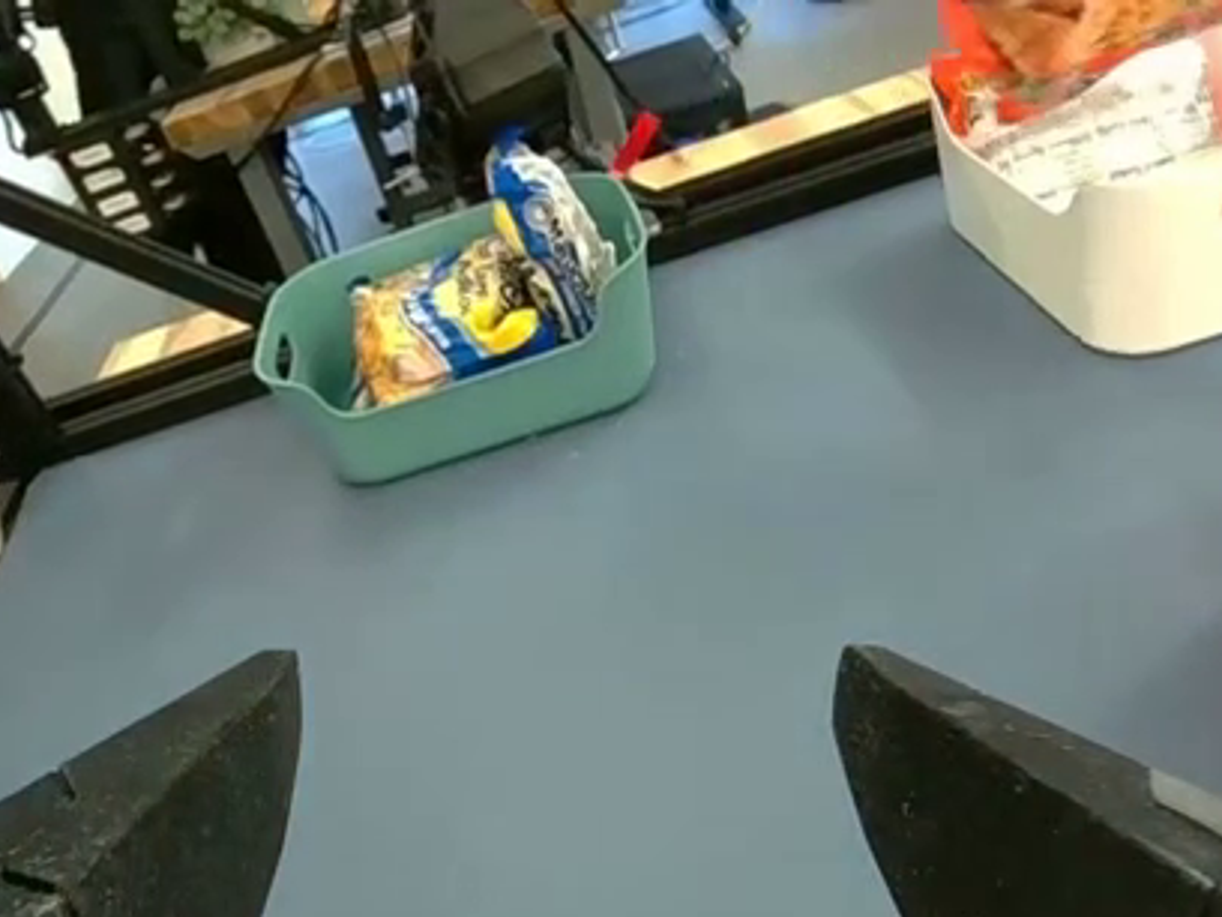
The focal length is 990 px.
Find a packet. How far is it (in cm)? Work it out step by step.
Pixel: (456, 316)
Edge pixels: (358, 350), (549, 281)
Apparent span = √((549 − 358)² + (350 − 281)²) = 203 px
Real span ≈ 10.6 cm
Depth = focal length × real span / apparent span = 990 × 10.6 / 203 = 51.7 cm
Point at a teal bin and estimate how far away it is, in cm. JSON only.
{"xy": [537, 394], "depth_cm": 48.4}
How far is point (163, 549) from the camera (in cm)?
54.8
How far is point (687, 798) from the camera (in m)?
0.322
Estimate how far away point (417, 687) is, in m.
0.401
